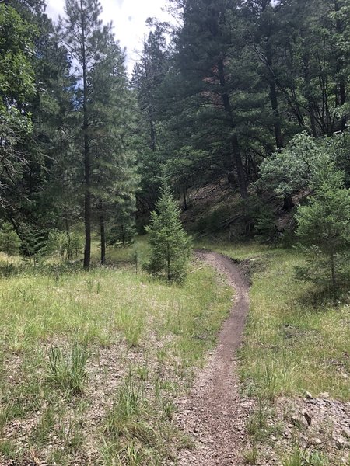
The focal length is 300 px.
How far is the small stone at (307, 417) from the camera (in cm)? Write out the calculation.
Endpoints: (303, 409), (311, 423)
Actual size ~ 22.6 cm
Apparent size = sqrt((311 - 303)**2 + (423 - 409)**2) = 16 px
Depth = focal length * actual size / apparent size = 300 * 22.6 / 16 = 423.8 cm
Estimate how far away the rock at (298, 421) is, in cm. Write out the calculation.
Endpoints: (291, 420), (308, 423)
Actual size ~ 24.7 cm
Apparent size = sqrt((308 - 291)**2 + (423 - 420)**2) = 17 px
Depth = focal length * actual size / apparent size = 300 * 24.7 / 17 = 435.9 cm
